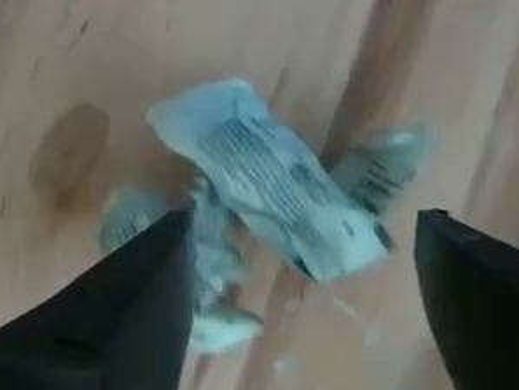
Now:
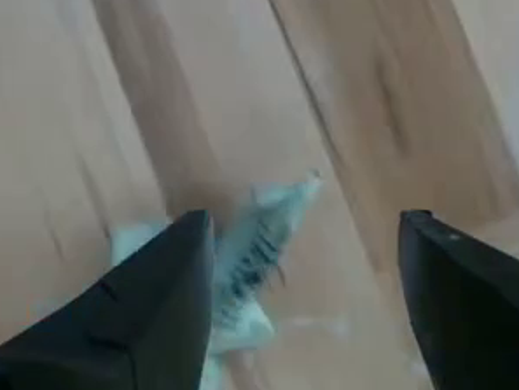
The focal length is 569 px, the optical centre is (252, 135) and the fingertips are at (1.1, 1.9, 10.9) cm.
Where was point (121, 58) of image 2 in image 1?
[385, 3]
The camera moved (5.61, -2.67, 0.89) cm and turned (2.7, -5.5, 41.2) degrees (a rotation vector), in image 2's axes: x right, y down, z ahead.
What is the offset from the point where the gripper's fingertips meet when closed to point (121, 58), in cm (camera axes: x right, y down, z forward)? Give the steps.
Same point in image 1: (385, 3)
Lens distortion: small
With the camera's turn undone = (385, 3) rotated by (-2.7, 5.5, -41.2) degrees = (325, -47)
Shift in x = 325 - 121 = 204 px
Pixels from centre = 325 - 252 = 73 px
Depth = (focal length · move right - pixels from centre · move ahead) / shift = (569 · 5.61 - 73 · 0.89) / 204 = (3192.09 - 64.97) / 204 = 3127.12 / 204 = 15.3 cm
Right of the camera = (x - centre x) · depth / focal length = (121 - 252) · 15.3 / 569 = -3.5 cm
Down from the camera = (y - centre y) · depth / focal length = (58 - 135) · 15.3 / 569 = -2.1 cm
Offset = (right, down, depth) - fingertips = (-3.5, -2.1, 15.3) - (1.1, 1.9, 10.9) = (-4.6, -4.0, 4.4) cm
Between the fingers? no
